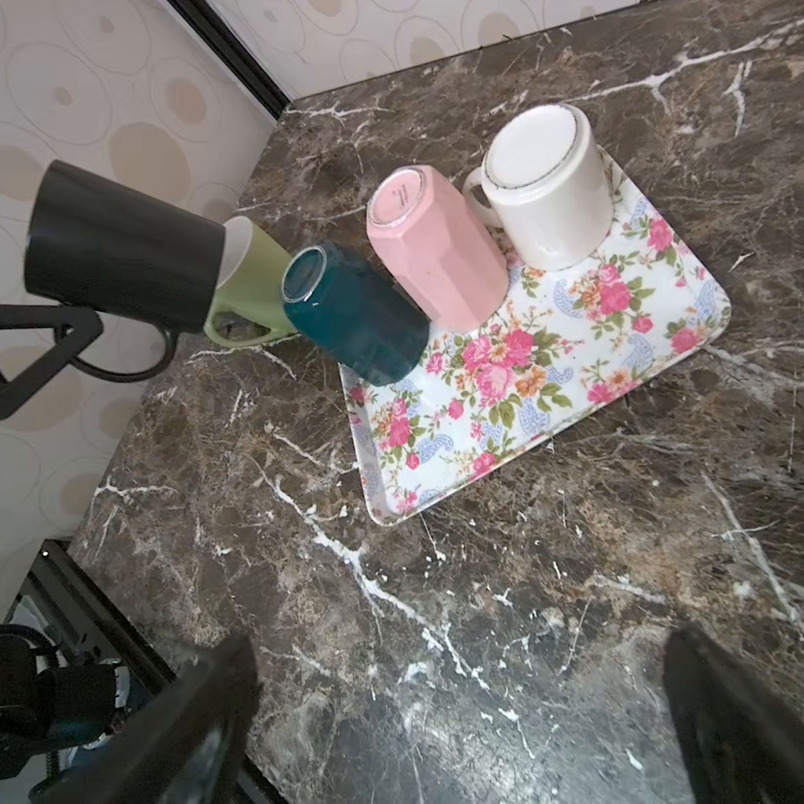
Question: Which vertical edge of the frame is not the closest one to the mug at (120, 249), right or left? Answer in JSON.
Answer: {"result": "right"}

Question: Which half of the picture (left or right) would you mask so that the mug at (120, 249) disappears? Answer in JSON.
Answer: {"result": "left"}

